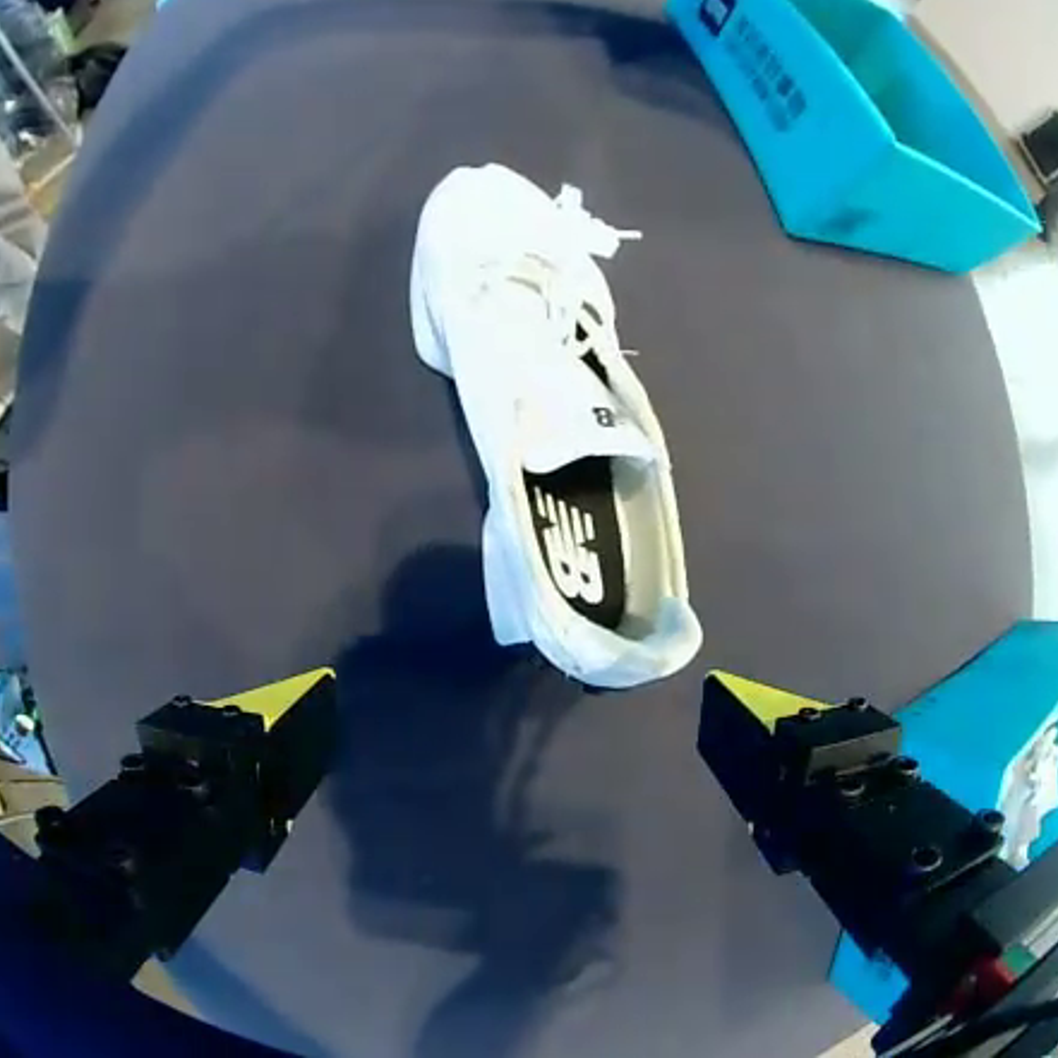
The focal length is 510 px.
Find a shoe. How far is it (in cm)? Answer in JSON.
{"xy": [507, 289], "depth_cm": 21.7}
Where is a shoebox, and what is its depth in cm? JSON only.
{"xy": [876, 157], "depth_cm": 21.8}
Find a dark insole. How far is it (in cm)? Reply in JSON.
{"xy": [572, 500], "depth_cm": 25.3}
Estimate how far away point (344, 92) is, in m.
0.300
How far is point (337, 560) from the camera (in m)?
0.270
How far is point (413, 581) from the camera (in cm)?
27.5
